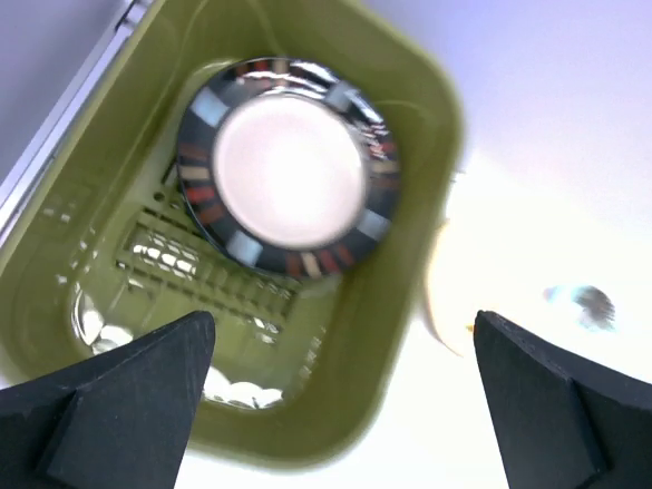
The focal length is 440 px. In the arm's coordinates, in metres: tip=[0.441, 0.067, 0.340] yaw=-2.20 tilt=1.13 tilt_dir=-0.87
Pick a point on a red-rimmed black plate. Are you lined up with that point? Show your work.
Red-rimmed black plate: at (265, 80)
Spot straight below the gripper: (212, 343)
Error right in the image ≈ 0.025 m
Error up in the image ≈ 0.252 m
Image right, in the arm's axes = (cos(yaw), sin(yaw)) = (cos(-2.20), sin(-2.20)) = (-0.589, -0.808)
Image up, in the arm's axes = (-sin(yaw), cos(yaw)) = (0.808, -0.589)
Move = error right × image right + error up × image up = 0.025 × (-0.589, -0.808) + 0.252 × (0.808, -0.589) = (0.189, -0.169) m
New position = tip + move = (0.441, 0.067) + (0.189, -0.169) = (0.630, -0.102) m
Distance to move = √(0.189² + (-0.169)²) = 0.254 m
Lined up (within 0.02 m)? 0.254 ≥ 0.02, so no
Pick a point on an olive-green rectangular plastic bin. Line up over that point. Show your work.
Olive-green rectangular plastic bin: at (105, 258)
Spot straight below the gripper: (212, 343)
Error right in the image ≈ -0.101 m
Error up in the image ≈ 0.076 m
Image right, in the arm's axes = (cos(yaw), sin(yaw)) = (cos(-2.20), sin(-2.20)) = (-0.589, -0.808)
Image up, in the arm's axes = (-sin(yaw), cos(yaw)) = (0.808, -0.589)
Move = error right × image right + error up × image up = -0.101 × (-0.589, -0.808) + 0.076 × (0.808, -0.589) = (0.121, 0.037) m
New position = tip + move = (0.441, 0.067) + (0.121, 0.037) = (0.562, 0.104) m
Distance to move = √(0.121² + 0.037²) = 0.127 m
Lined up already (within 0.02 m)? 0.127 ≥ 0.02, so no
